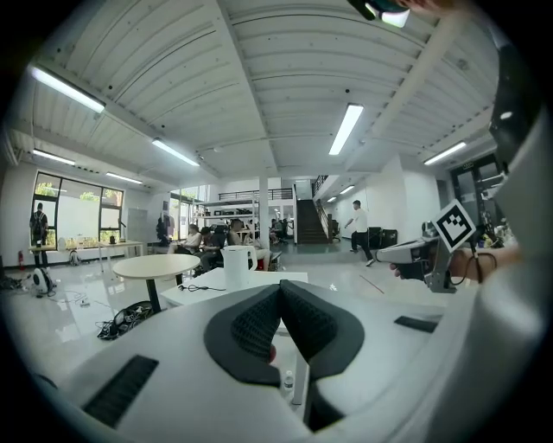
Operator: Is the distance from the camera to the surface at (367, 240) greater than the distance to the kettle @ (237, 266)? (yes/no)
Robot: yes
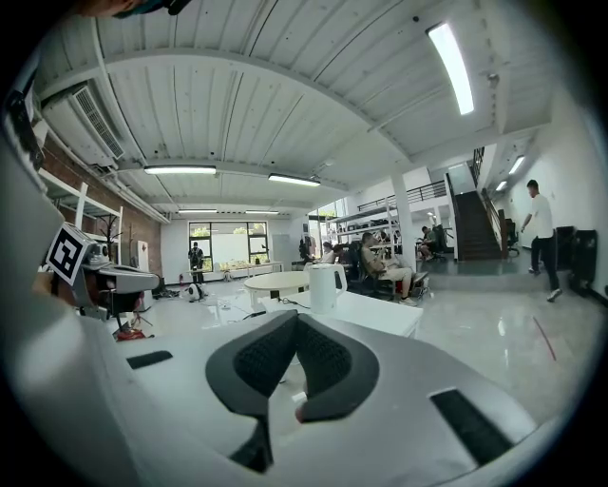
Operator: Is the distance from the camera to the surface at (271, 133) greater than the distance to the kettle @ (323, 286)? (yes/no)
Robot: yes
